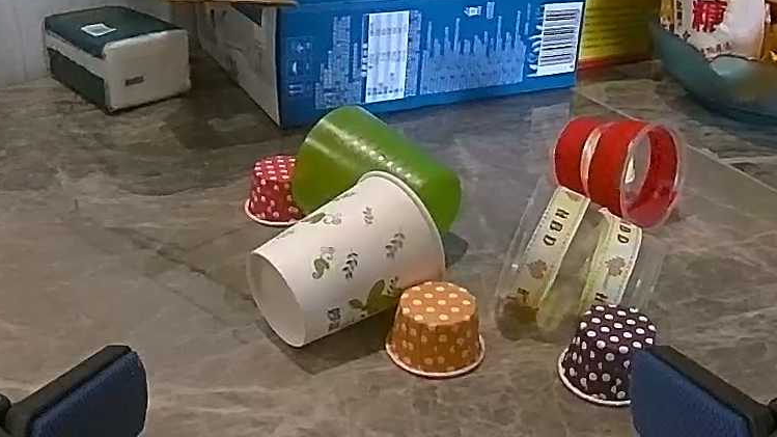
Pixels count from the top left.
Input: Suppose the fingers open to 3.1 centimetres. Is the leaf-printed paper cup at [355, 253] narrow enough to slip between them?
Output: no
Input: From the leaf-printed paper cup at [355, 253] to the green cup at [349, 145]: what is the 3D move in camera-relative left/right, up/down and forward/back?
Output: 0.7 centimetres left / 5.5 centimetres up / 8.4 centimetres forward
